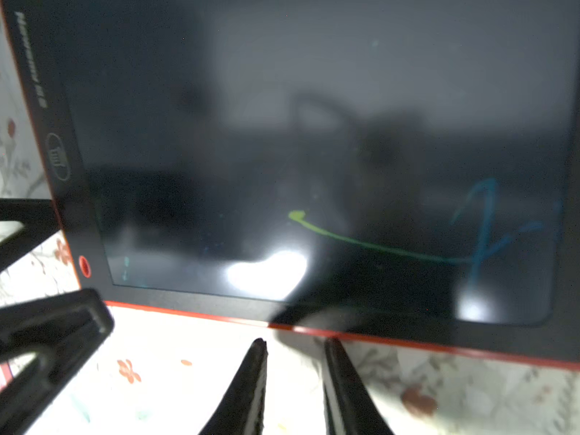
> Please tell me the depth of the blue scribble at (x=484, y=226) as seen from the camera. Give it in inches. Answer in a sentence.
The distance from the camera to the blue scribble at (x=484, y=226) is 2.5 in.
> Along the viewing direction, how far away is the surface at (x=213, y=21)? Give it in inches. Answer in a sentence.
Seen from the camera, the surface at (x=213, y=21) lies at a depth of 3.0 in.
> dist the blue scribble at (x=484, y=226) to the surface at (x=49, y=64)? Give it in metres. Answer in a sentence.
The segment joining the blue scribble at (x=484, y=226) and the surface at (x=49, y=64) has a length of 0.164 m.
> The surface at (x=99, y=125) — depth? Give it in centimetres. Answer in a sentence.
From the viewpoint of this photo, the surface at (x=99, y=125) is 9.8 cm away.
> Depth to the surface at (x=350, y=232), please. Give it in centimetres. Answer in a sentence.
The estimated depth of the surface at (x=350, y=232) from the camera is 7.6 cm.
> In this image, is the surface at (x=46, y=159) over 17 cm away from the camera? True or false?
False
